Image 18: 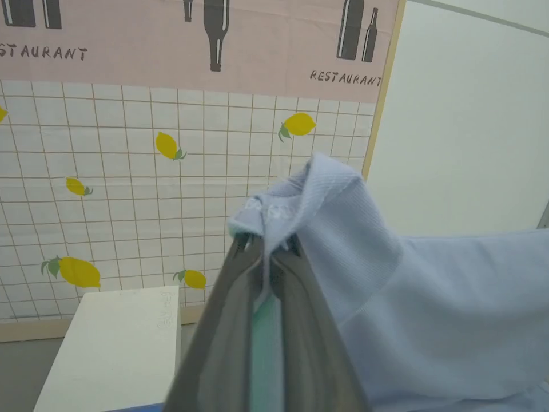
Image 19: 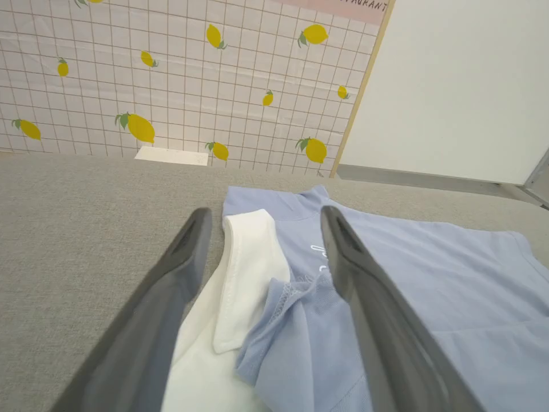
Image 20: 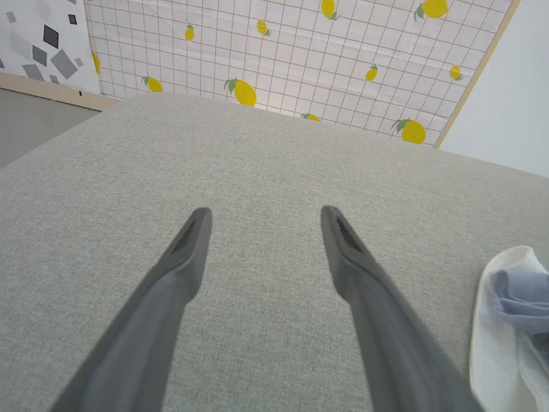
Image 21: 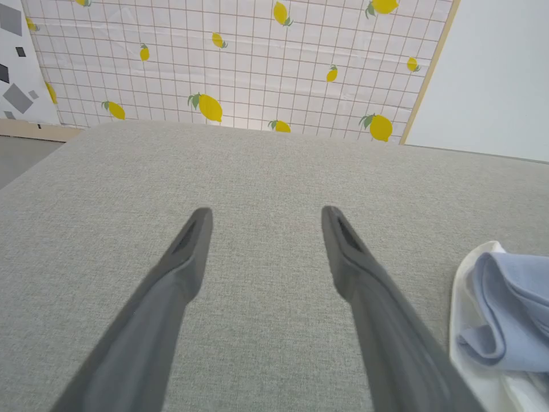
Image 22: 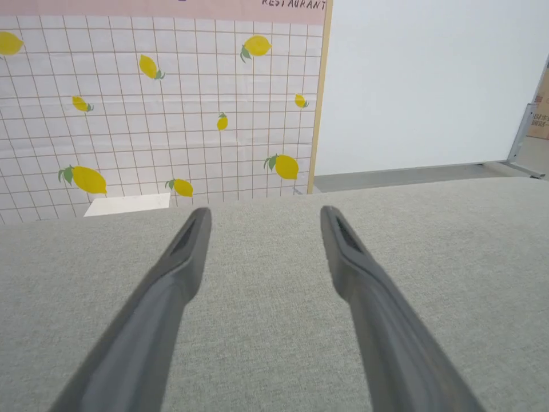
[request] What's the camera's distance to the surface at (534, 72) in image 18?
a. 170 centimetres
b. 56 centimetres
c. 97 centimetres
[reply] c
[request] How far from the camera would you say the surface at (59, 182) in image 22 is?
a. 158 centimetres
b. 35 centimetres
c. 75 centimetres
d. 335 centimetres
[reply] c
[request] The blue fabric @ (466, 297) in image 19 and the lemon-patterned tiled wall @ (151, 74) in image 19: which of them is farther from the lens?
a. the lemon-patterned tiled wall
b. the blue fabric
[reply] a
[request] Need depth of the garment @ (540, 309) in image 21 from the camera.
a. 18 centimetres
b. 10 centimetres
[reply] a
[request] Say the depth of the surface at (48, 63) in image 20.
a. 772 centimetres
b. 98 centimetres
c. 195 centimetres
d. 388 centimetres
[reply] b
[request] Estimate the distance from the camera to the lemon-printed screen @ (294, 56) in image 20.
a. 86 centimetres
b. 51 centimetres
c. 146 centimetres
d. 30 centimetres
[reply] a
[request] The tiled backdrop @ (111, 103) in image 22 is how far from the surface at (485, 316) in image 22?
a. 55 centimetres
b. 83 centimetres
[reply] b
